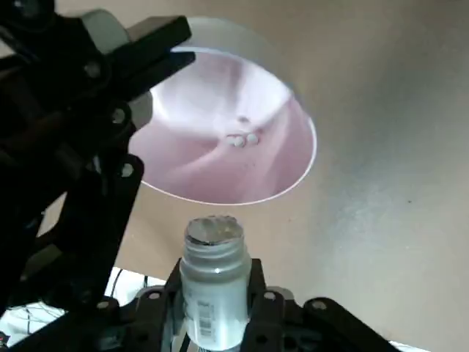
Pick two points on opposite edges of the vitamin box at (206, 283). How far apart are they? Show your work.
True size ≈ 2.8 cm
Endpoints: (182, 283), (248, 283)
Size in the image = 248 - 182 = 66 px
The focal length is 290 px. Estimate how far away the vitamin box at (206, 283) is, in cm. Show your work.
Distance from the camera = focal length * true size / size in the image = 290 * 2.8 / 66 = 12.3 cm
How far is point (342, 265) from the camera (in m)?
0.406
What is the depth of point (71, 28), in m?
0.087
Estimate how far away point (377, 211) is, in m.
0.339
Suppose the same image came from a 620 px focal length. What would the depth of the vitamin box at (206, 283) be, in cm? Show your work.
Distance from the camera = focal length * true size / size in the image = 620 * 2.8 / 66 = 26.3 cm
